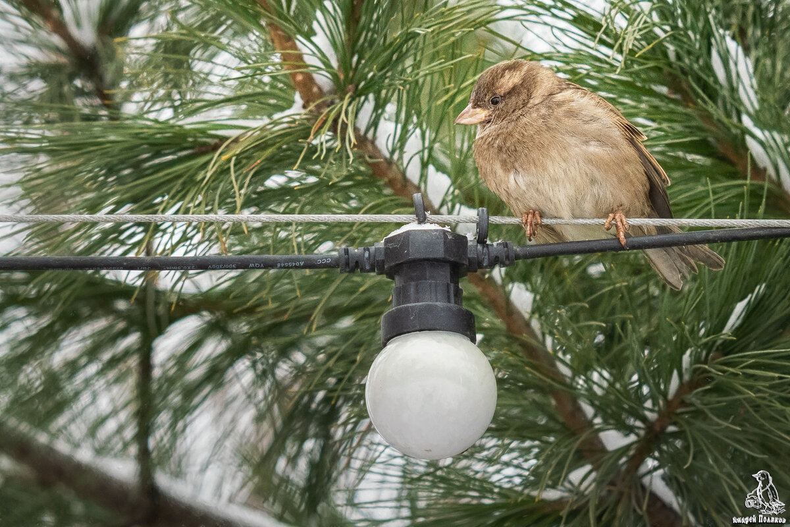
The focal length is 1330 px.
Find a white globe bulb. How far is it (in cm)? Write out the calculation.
Position in the image: (431, 394)
Edge pixels: (365, 389), (494, 397)
Size in the image = sqrt((494 - 365)^2 + (397 - 389)^2) = 129 px
Actual size ≈ 4.0 cm
Depth = focal length * actual size / size in the image = 1330 * 4.0 / 129 = 41.2 cm
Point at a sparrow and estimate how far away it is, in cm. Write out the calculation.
Position in the image: (571, 162)
Edge pixels: (476, 83), (720, 269)
Size in the image = sqrt((720 - 476)^2 + (269 - 83)^2) = 307 px
Actual size ≈ 13.2 cm
Depth = focal length * actual size / size in the image = 1330 * 13.2 / 307 = 57.2 cm
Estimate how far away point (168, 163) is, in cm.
58.4
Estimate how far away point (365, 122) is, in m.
0.582
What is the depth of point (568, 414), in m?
0.609
